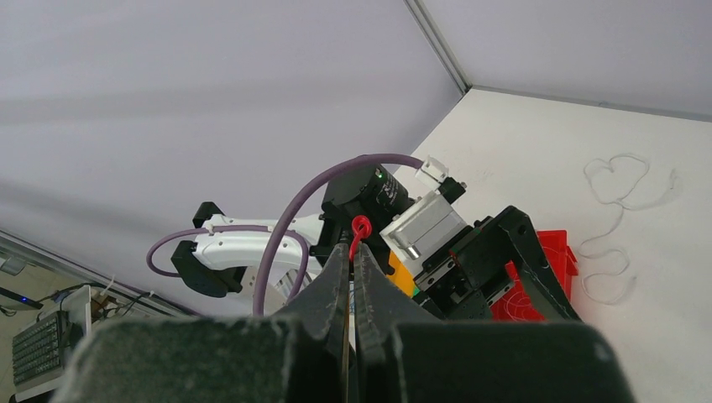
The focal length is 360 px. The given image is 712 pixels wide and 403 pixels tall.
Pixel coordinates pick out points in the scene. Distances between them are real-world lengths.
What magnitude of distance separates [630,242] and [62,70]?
104.1 cm

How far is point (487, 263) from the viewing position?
278mm

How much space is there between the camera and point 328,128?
0.955m

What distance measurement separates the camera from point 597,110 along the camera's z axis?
2.376 ft

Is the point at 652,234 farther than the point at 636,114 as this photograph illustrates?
No

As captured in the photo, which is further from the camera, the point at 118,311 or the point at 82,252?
the point at 118,311

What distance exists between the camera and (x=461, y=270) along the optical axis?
10.89 inches

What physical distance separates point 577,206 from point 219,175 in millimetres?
767

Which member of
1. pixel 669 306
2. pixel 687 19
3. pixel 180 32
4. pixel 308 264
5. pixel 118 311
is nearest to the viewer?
pixel 308 264

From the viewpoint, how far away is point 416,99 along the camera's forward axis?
1.030 m

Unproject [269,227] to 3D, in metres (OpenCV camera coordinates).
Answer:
(-0.103, 0.027, 0.429)

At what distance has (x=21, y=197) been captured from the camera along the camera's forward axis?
736 millimetres

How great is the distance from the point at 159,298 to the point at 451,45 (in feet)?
3.318

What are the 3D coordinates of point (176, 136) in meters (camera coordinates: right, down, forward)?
(-0.406, -0.154, 0.812)

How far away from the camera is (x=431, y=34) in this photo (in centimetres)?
96.5

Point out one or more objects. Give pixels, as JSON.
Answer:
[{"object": "white cable", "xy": [617, 197]}]

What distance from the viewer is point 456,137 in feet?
3.131

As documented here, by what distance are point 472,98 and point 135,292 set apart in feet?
3.350
